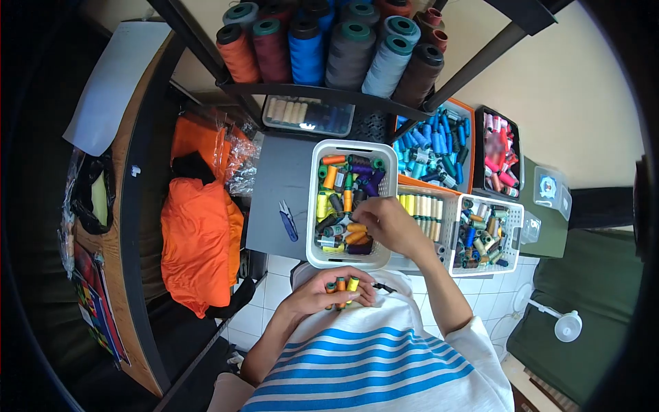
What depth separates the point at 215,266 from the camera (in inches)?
25.27

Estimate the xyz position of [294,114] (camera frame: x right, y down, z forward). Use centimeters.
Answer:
(-7.1, -20.4, 42.6)

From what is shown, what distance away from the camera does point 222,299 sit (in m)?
0.673

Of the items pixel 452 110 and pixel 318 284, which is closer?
pixel 318 284

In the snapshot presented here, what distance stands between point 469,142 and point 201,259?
0.927 metres

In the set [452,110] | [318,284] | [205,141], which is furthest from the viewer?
[205,141]

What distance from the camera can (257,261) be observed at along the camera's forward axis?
1.254m

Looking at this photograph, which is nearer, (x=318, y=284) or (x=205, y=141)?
(x=318, y=284)

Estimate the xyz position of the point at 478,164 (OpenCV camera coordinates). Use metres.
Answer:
(0.399, -0.116, 0.446)

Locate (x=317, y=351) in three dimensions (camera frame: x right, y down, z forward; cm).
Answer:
(-1.4, 19.4, 23.8)

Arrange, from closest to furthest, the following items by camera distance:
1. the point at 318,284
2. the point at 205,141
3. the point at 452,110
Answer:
the point at 318,284 → the point at 452,110 → the point at 205,141

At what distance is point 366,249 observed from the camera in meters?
0.501

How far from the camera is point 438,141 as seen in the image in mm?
465

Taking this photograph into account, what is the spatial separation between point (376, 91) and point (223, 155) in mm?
535

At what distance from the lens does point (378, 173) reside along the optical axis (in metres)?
0.457

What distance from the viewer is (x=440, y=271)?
311 millimetres

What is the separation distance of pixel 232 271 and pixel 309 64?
0.710 metres

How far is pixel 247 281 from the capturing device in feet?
3.140

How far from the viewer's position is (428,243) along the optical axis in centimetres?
31.3

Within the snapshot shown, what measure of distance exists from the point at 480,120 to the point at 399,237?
42.1 cm

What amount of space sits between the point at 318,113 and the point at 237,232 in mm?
517

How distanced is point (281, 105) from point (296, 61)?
0.760 feet
